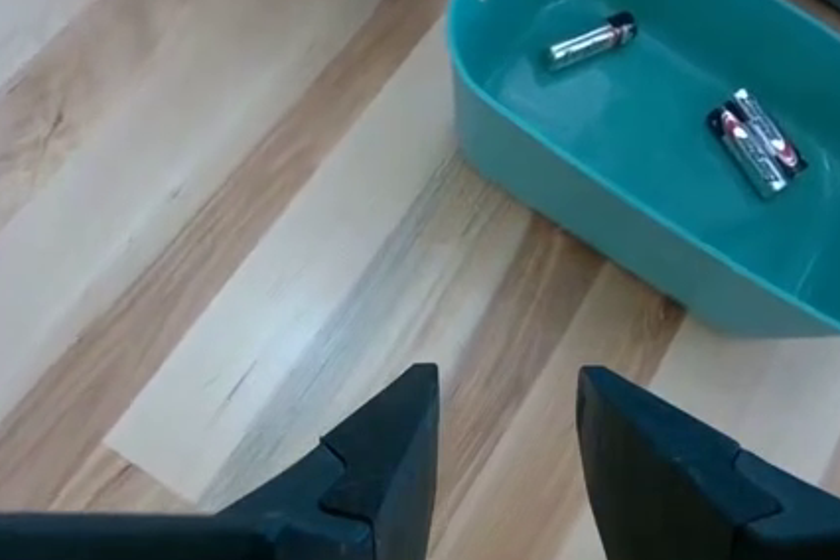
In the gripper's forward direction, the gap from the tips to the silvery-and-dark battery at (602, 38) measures 0.23 metres.
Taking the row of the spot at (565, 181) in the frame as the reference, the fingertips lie below it.
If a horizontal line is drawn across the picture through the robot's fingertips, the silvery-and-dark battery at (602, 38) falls above it.
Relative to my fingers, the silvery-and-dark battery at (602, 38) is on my right.
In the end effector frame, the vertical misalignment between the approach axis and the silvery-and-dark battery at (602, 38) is 0.06 metres up.
